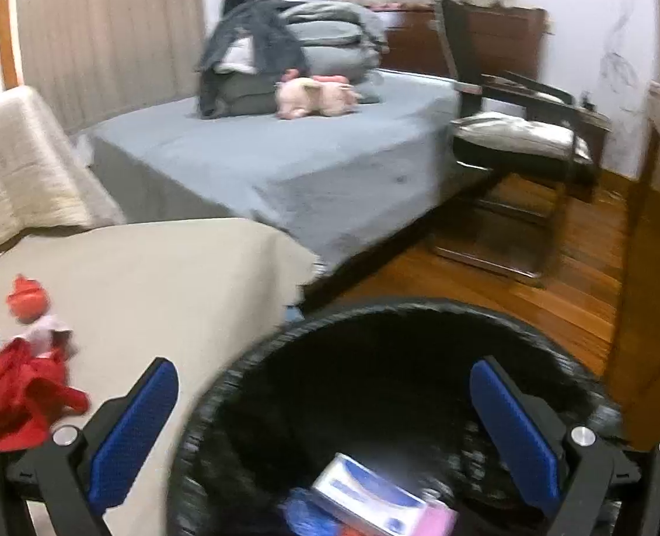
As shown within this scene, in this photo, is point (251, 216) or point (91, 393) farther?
point (251, 216)

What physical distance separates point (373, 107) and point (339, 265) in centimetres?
72.5

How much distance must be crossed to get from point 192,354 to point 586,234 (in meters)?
1.730

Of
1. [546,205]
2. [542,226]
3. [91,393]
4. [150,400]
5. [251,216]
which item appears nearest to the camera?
[150,400]

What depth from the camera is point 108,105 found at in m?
1.998

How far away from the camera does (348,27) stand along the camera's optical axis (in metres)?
1.233

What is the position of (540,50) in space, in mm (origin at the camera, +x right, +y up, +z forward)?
(1307, 1335, 1620)

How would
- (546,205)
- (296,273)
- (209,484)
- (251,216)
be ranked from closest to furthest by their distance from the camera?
(209,484), (296,273), (251,216), (546,205)

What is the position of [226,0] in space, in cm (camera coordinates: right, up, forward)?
(-82.9, 216.1, 221.3)

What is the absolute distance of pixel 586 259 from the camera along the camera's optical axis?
122.7cm

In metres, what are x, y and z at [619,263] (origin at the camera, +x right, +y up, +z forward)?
(1.276, 0.016, 1.196)

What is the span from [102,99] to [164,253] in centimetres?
233.8

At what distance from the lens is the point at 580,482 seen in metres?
0.050

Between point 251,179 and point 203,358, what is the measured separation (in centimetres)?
53.1

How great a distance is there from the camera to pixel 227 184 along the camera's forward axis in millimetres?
766

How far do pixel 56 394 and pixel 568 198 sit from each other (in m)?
1.230

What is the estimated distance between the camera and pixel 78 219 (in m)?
0.514

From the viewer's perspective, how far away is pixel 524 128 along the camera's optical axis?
978mm

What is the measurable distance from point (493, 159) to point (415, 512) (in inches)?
39.86

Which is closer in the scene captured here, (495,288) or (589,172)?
(589,172)

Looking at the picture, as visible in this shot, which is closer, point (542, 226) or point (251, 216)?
point (251, 216)

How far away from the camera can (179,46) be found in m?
2.167

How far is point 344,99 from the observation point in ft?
3.963
